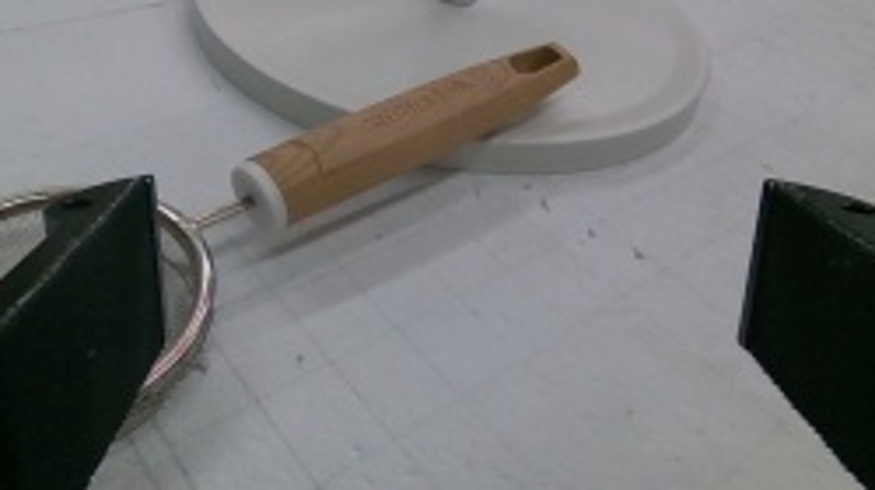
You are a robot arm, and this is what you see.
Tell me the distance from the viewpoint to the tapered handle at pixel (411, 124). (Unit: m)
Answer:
0.209 meters.
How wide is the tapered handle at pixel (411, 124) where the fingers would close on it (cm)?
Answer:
1.9 centimeters.
